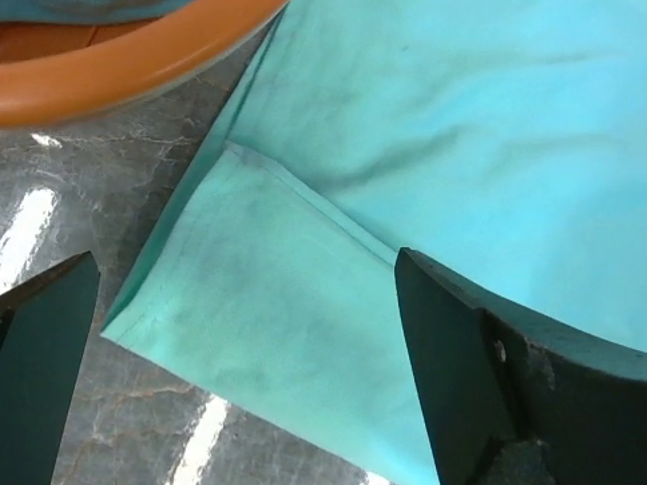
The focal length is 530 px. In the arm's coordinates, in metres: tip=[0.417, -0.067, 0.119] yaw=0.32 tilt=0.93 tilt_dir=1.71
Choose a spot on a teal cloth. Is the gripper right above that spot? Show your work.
Teal cloth: at (455, 98)
Spot straight below the gripper: (196, 246)
Offset right in the image ~ 0.141 m
Offset up in the image ~ 0.078 m
Image right, in the arm's axes = (cos(yaw), sin(yaw)) = (cos(0.32), sin(0.32)) = (0.949, 0.315)
Image up, in the arm's axes = (-sin(yaw), cos(yaw)) = (-0.315, 0.949)
Move = offset right * image right + offset up * image up = 0.141 * (0.949, 0.315) + 0.078 * (-0.315, 0.949) = (0.109, 0.118) m
New position = tip + move = (0.417, -0.067) + (0.109, 0.118) = (0.526, 0.051) m
Distance to move = sqrt(0.109**2 + 0.118**2) = 0.161 m
Lined up (within 0.02 m)? 0.161 >= 0.02, so no
